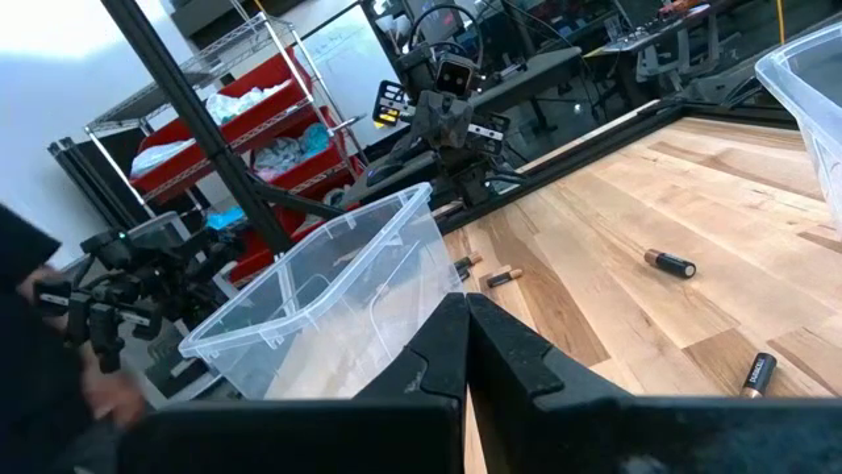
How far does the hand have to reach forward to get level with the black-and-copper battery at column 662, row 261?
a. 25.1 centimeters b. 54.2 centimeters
a. 25.1 centimeters
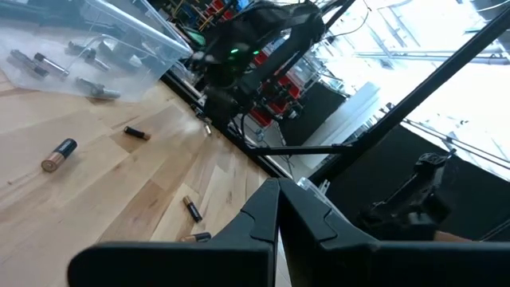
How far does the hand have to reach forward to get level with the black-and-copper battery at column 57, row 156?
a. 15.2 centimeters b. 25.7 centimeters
a. 15.2 centimeters
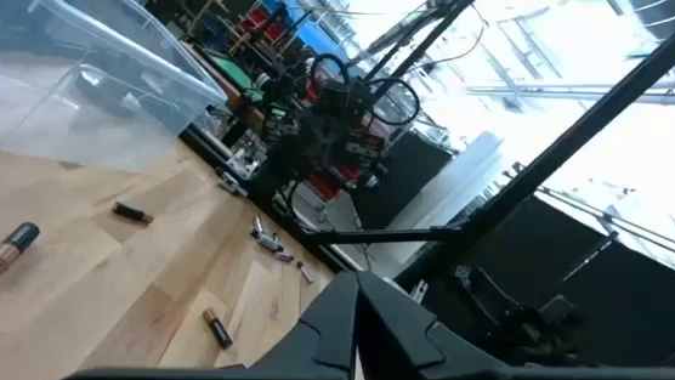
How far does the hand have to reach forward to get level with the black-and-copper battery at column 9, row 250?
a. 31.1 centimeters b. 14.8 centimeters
b. 14.8 centimeters
